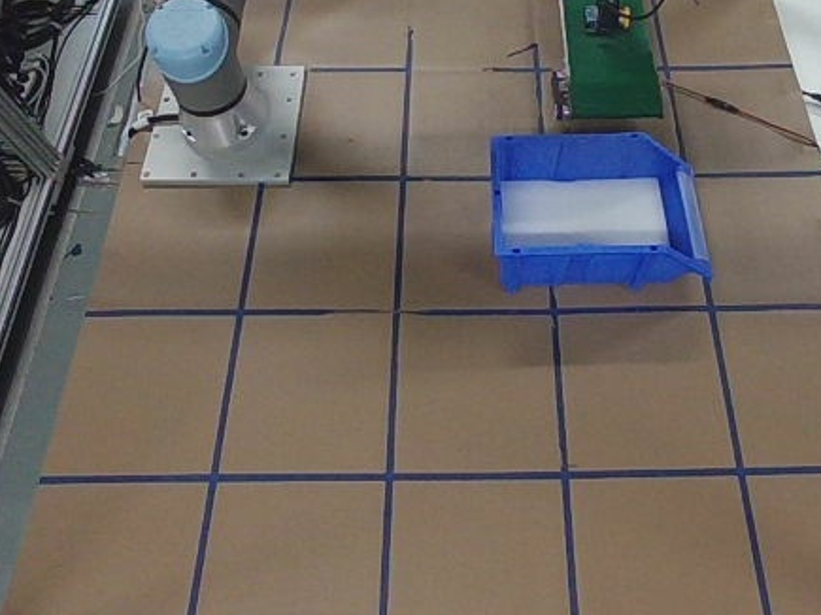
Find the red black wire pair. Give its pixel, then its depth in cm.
(725, 108), 124.5 cm
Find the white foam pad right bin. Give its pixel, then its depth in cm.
(536, 212), 111.4 cm
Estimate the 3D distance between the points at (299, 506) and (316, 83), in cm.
72.5
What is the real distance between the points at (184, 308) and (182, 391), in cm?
12.9
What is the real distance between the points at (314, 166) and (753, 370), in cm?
76.7
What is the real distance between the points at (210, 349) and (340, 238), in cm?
25.7
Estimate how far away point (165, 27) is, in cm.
103.1
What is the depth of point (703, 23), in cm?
135.1
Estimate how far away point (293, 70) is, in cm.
128.0
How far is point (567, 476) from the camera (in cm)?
94.2
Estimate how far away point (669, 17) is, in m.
1.36
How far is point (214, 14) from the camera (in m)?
1.04
